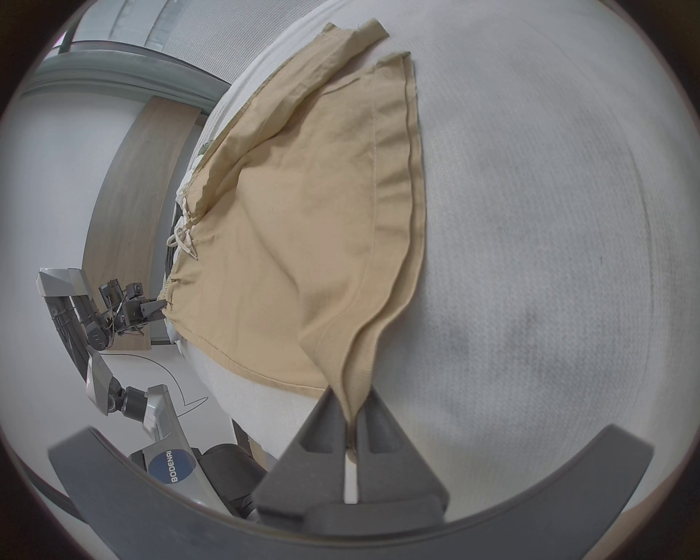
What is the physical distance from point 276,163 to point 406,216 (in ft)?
0.43

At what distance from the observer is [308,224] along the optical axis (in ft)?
0.36

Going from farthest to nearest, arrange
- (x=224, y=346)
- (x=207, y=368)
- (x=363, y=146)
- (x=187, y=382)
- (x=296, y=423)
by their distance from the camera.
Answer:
1. (x=187, y=382)
2. (x=207, y=368)
3. (x=224, y=346)
4. (x=296, y=423)
5. (x=363, y=146)

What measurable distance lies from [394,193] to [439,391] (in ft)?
0.29

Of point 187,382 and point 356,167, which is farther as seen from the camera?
point 187,382

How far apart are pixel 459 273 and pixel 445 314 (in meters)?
0.02

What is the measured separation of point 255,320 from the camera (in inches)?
5.57

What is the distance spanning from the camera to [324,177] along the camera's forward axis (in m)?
0.11

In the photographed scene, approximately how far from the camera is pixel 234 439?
933mm

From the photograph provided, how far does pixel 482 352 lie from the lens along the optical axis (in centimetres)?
6.0

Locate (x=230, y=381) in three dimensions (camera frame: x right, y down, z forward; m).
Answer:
(-0.150, 0.126, 0.197)

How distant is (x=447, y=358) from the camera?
68 millimetres

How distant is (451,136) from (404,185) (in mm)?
35

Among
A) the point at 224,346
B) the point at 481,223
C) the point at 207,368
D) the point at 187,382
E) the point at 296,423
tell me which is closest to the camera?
the point at 481,223

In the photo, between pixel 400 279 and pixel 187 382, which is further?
pixel 187 382

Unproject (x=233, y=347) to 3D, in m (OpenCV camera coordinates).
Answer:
(-0.109, 0.063, 0.156)

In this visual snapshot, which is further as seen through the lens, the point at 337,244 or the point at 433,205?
the point at 337,244

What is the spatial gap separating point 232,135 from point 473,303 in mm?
252

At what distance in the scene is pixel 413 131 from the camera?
0.249 feet

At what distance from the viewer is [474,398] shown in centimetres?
6.0

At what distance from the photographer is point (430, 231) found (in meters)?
0.07

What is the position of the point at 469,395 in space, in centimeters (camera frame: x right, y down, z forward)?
(4.9, 4.7, 6.1)

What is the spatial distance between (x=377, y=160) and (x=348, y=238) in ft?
0.14
